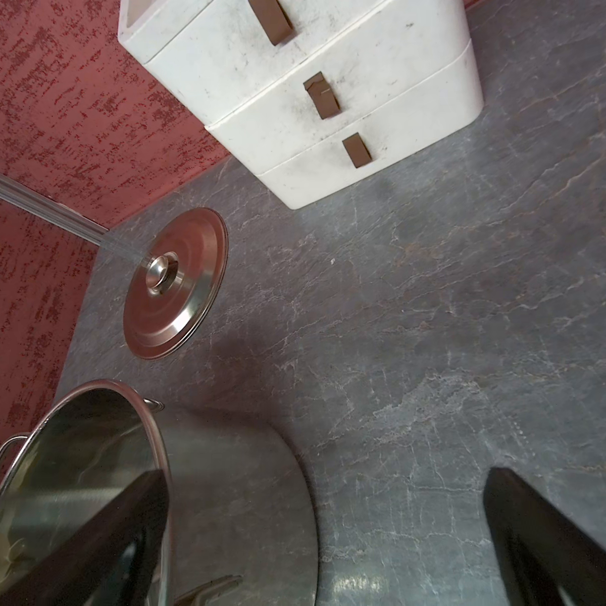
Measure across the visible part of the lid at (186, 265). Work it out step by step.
Physical size ≈ 26.1 cm
Opposite edges: (131, 351), (219, 216)
Size in pixels = √((219 - 131)² + (351 - 216)²) = 161 px
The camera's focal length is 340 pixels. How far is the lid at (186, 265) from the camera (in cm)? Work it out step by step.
Distance from the camera = focal length · physical size / size in pixels = 340 · 26.1 / 161 = 55.1 cm
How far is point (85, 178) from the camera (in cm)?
72.8
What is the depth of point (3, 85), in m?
0.551
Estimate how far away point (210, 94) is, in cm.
33.6
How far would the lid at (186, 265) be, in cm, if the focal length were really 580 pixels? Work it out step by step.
Distance from the camera = focal length · physical size / size in pixels = 580 · 26.1 / 161 = 94.0 cm
